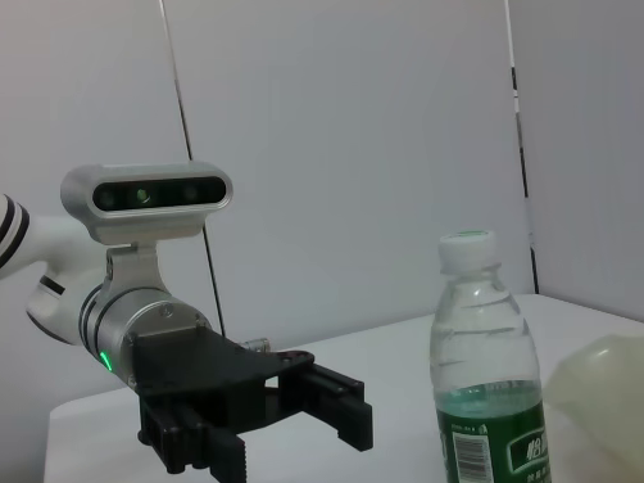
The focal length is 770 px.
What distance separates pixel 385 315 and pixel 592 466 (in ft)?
1.50

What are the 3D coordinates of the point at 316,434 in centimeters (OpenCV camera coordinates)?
(-0.5, 16.2, 64.7)

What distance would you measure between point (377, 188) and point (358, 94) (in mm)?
112

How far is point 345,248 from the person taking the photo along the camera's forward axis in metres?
0.94

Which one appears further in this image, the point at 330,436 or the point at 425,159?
the point at 425,159

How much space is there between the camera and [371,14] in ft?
2.97

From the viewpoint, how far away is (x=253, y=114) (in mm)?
884

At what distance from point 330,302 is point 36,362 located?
34.1cm

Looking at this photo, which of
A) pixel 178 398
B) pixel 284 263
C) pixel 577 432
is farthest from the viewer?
pixel 284 263

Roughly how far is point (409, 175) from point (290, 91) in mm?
177

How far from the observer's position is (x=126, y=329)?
0.42 m

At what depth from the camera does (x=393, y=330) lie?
0.92 metres

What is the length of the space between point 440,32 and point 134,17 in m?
0.35

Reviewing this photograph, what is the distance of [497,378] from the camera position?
42.1cm

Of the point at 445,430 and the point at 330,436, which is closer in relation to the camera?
the point at 445,430

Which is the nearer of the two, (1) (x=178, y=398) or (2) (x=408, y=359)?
(1) (x=178, y=398)

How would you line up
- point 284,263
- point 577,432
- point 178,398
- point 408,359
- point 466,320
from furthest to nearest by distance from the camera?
point 284,263 > point 408,359 > point 577,432 > point 466,320 > point 178,398

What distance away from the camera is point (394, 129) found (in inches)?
36.71

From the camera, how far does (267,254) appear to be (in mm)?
912

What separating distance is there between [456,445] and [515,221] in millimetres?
600

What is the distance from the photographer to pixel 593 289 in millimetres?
891

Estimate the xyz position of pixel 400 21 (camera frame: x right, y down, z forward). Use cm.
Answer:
(9.1, -25.5, 91.6)

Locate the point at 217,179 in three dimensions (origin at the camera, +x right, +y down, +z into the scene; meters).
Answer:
(-0.055, -0.033, 0.408)
